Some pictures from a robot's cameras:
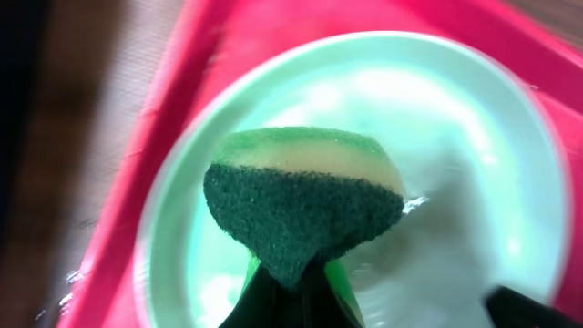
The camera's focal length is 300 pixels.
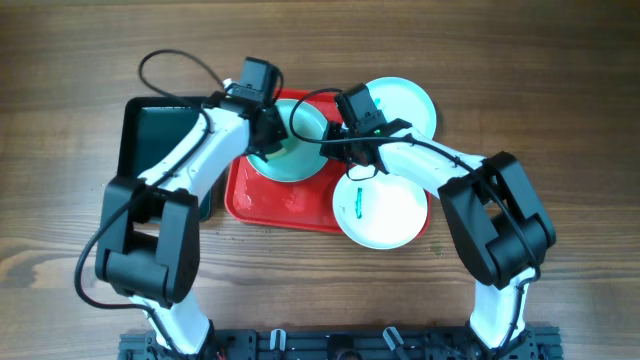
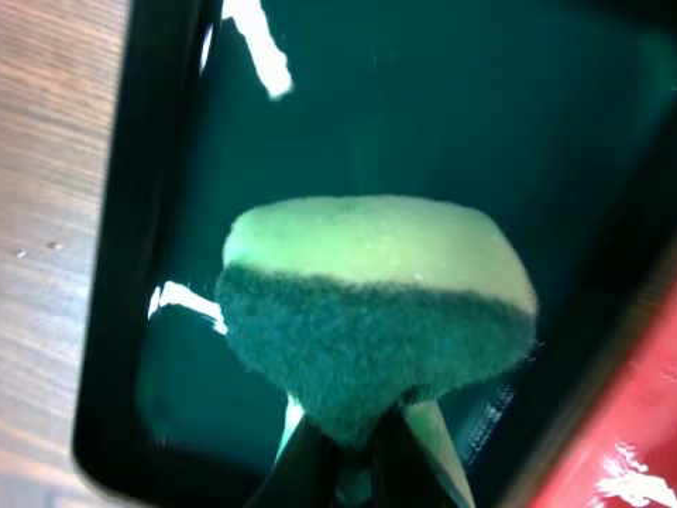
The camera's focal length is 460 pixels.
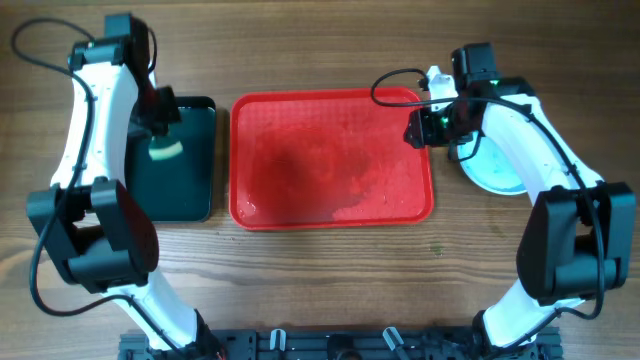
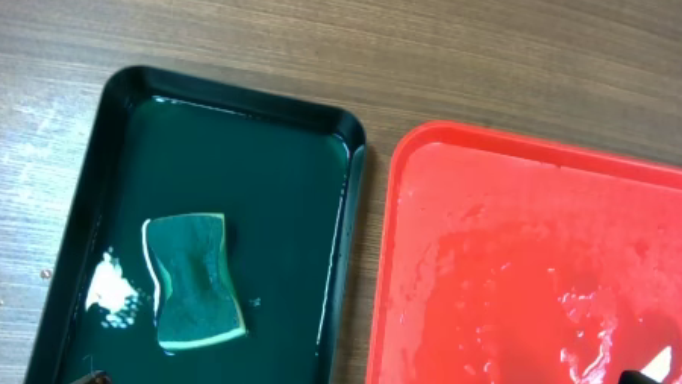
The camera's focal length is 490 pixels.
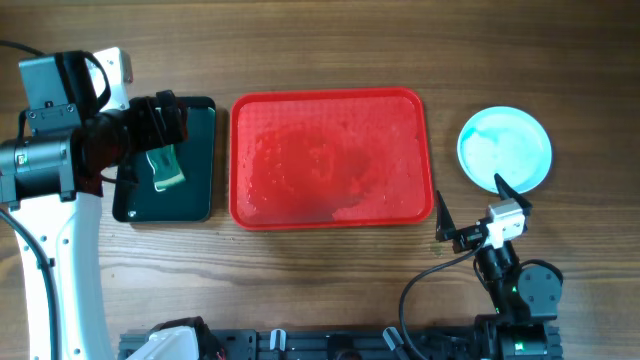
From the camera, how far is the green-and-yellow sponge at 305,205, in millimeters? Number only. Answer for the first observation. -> 70
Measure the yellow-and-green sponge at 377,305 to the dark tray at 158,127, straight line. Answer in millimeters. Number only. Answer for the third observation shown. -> 142
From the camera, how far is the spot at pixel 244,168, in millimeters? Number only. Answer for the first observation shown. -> 71
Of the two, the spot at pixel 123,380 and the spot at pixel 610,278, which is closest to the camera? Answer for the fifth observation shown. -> spot at pixel 123,380
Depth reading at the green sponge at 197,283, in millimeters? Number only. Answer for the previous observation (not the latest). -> 349
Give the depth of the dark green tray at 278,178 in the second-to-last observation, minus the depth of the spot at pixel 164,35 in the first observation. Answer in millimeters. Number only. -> 264
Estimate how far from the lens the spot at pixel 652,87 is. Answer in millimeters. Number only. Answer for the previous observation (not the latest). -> 464
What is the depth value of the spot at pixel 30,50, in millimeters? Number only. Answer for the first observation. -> 118
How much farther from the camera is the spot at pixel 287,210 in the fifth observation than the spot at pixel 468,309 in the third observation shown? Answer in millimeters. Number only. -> 313
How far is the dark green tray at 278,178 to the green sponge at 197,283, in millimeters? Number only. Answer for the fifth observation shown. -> 99
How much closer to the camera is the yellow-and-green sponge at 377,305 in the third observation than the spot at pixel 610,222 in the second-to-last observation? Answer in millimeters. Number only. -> 352
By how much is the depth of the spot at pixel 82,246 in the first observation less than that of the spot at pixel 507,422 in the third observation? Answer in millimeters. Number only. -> 71
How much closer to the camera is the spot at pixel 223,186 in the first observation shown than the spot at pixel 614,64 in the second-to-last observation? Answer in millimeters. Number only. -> 390
